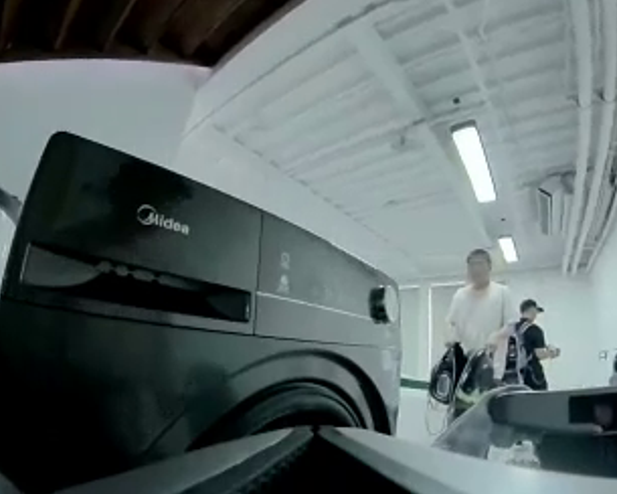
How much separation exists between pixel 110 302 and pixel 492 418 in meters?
0.305

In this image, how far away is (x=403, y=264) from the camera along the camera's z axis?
5.665 meters

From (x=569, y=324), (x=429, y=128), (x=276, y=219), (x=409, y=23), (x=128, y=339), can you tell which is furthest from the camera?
(x=569, y=324)

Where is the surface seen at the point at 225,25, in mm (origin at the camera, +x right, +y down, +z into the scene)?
(-524, -1435, 1744)

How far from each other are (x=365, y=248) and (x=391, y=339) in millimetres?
4351

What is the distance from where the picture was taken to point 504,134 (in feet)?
7.973

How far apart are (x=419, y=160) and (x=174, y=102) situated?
2.292 m

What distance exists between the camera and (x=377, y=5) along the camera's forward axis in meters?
1.385

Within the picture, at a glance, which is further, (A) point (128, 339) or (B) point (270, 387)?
(B) point (270, 387)

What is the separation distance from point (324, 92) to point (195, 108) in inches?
39.79

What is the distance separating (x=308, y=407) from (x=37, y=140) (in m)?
1.707

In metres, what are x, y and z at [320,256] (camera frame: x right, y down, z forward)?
(0.015, 0.011, 0.389)

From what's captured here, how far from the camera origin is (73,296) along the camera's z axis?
182mm

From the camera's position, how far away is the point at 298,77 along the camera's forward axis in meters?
2.206

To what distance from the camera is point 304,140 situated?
292.6 cm

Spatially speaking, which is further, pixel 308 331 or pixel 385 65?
pixel 385 65

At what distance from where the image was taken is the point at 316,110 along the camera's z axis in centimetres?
252.4

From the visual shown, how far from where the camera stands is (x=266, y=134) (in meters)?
2.882

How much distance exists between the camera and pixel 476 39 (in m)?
1.676

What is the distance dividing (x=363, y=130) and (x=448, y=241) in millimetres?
3034

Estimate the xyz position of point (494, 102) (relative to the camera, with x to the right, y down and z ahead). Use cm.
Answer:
(145.5, -117.6, 212.9)

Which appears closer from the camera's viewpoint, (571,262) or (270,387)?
(270,387)

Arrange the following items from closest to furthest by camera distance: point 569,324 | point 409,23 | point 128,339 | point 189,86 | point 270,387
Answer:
1. point 128,339
2. point 270,387
3. point 409,23
4. point 189,86
5. point 569,324
